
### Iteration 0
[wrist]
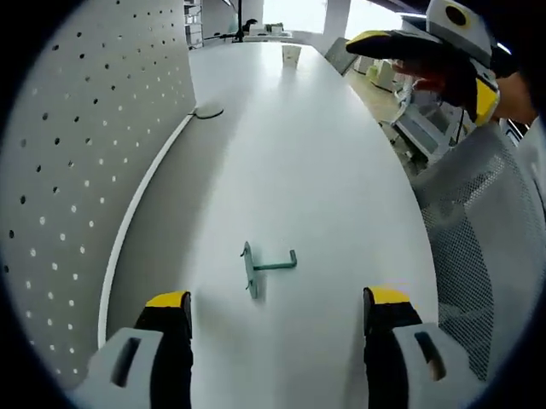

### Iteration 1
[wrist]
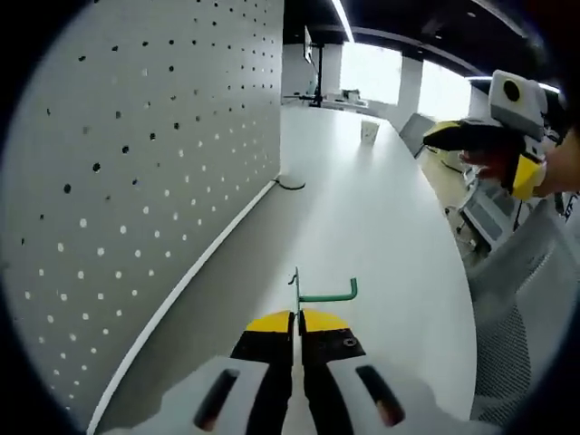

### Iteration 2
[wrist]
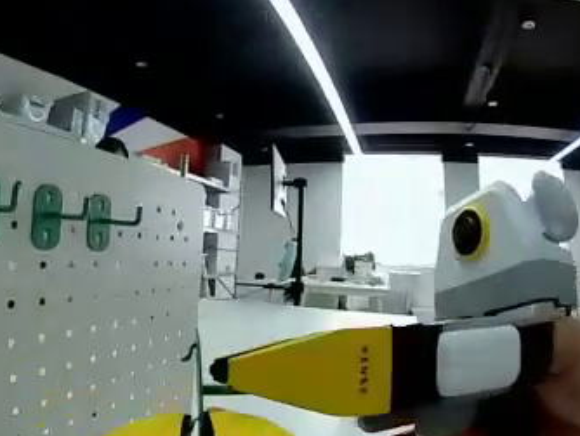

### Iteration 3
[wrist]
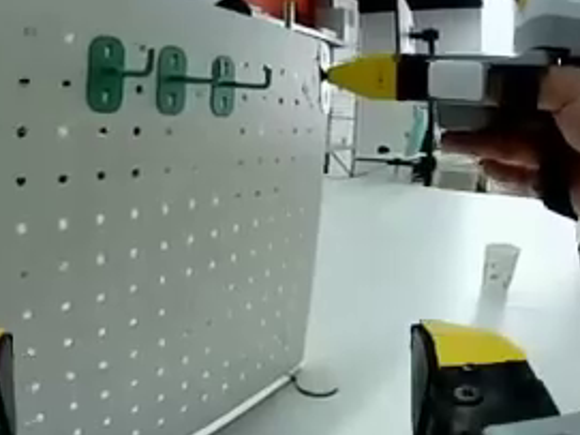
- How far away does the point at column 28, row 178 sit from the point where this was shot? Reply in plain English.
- I'd estimate 207 mm.
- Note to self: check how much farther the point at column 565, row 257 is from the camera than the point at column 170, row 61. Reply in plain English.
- Just about 677 mm.
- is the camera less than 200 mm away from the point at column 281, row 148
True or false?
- false
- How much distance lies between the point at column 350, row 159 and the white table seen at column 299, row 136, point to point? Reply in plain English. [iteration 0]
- I'd say 78 mm.
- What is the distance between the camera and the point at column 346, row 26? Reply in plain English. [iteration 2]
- About 2906 mm.
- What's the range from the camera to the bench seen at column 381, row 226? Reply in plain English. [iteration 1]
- 272 mm or so.
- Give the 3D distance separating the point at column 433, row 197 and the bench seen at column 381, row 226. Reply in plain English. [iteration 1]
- Estimated: 219 mm.
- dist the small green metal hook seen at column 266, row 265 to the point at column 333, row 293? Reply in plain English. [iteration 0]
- Somewhere around 62 mm.
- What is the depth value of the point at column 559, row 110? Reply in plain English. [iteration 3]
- 206 mm from the camera.
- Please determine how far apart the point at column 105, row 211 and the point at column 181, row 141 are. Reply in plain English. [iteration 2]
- It comes to 4787 mm.
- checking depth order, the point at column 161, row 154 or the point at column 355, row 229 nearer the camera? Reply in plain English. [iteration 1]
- The point at column 161, row 154 is the nearer one.
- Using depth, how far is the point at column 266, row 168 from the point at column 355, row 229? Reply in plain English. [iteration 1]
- Somewhere around 176 mm.
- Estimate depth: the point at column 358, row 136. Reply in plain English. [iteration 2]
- Close to 5378 mm.
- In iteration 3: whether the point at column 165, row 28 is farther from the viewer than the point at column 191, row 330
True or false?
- false
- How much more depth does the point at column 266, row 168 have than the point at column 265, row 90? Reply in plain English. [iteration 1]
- Roughly 86 mm farther from the camera.
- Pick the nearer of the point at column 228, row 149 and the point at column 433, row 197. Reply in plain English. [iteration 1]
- The point at column 228, row 149, I think.
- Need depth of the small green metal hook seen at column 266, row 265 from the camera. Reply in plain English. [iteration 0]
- Looks like 138 mm.
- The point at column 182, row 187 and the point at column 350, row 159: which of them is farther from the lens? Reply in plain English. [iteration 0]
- The point at column 350, row 159 is deeper.
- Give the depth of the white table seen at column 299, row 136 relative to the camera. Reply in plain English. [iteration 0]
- Depth: 241 mm.
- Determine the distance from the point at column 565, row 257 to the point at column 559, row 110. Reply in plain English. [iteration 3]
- My estimate is 923 mm.
